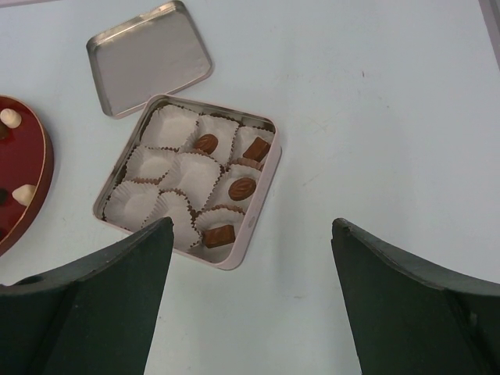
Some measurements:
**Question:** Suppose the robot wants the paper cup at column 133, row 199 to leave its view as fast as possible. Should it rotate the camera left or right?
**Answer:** Right

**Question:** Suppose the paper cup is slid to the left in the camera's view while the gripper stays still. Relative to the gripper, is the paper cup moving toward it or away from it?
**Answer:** Away from it

